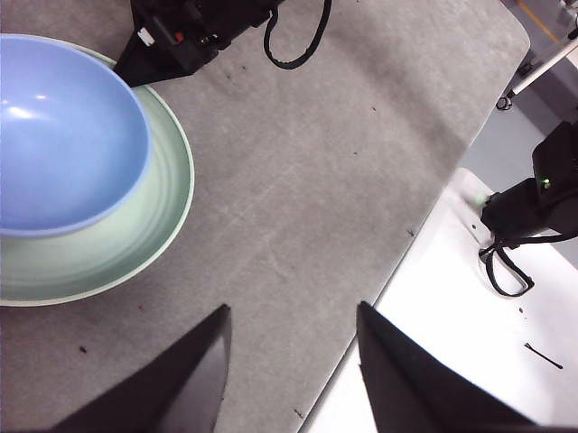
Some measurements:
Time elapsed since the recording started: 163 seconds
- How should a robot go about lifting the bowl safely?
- Grip it gently by the rim and keep it level as it is raised.
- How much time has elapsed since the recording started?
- 163 seconds
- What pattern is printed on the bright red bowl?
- The bowl is not red but blue, and it looks plain with no printed pattern.
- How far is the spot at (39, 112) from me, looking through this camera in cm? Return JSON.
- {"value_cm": 28.1}
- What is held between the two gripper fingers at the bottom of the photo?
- Nothing
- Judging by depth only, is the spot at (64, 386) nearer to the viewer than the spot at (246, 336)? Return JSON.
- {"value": true}
